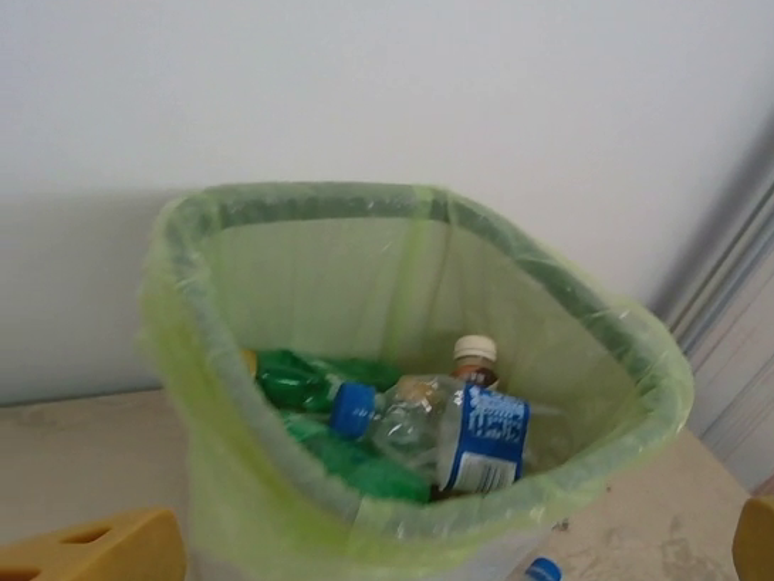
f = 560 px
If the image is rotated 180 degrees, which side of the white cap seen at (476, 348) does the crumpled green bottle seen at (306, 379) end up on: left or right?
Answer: right
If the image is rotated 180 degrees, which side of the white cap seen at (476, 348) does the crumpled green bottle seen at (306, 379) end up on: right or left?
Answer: right
